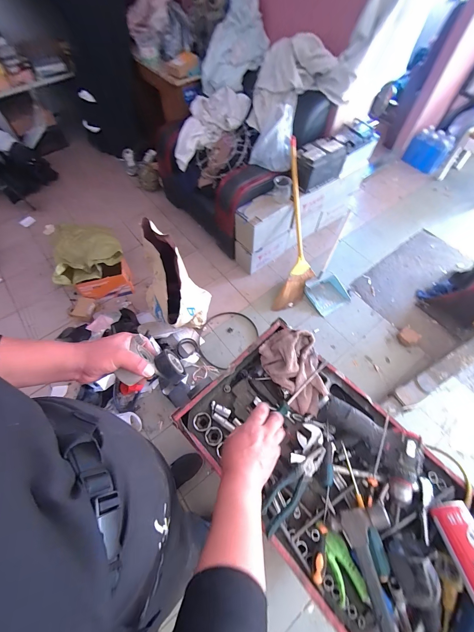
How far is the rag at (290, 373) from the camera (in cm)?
63.8
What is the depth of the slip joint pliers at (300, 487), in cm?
53.9
